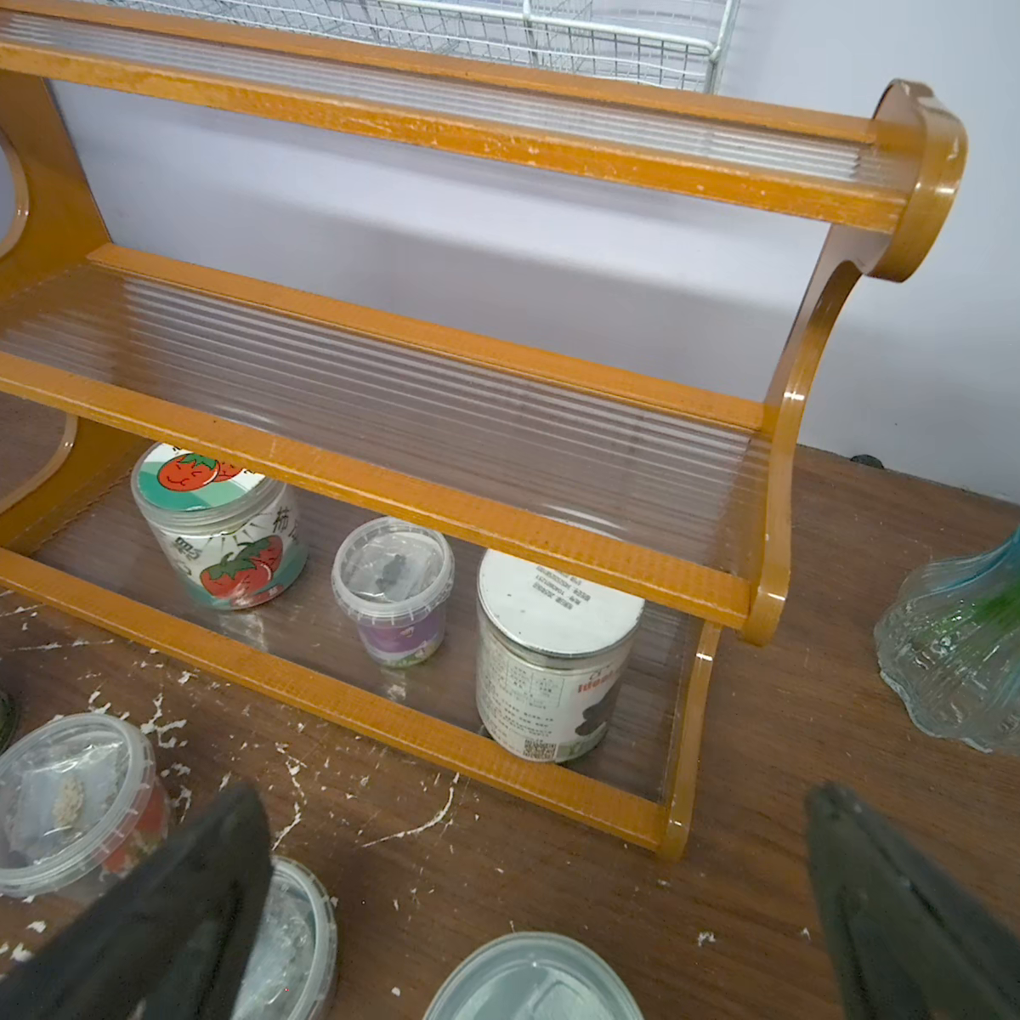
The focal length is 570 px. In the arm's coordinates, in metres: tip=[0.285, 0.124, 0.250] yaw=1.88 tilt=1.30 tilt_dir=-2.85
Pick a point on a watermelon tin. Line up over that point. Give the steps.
Watermelon tin: pixel (528, 979)
Spot straight below the gripper: (507, 983)
Offset right in the picture ≈ 0.007 m
Offset up in the picture ≈ 0.001 m
Picture right, in the arm's axes = (cos(yaw), sin(yaw)) = (cos(1.88), sin(1.88)) = (-0.304, 0.953)
Picture up, in the arm's axes = (-sin(yaw), cos(yaw)) = (-0.953, -0.304)
Move = offset right × picture right + offset up × picture up = 0.007 × (-0.304, 0.953) + 0.001 × (-0.953, -0.304) = (-0.003, 0.006) m
Target = tip + move = (0.285, 0.124) + (-0.003, 0.006) = (0.282, 0.130) m
Length of the move = √((-0.003)² + 0.006²) = 0.007 m
Lined up before the move (within 0.02 m)? 0.007 < 0.02, so yes
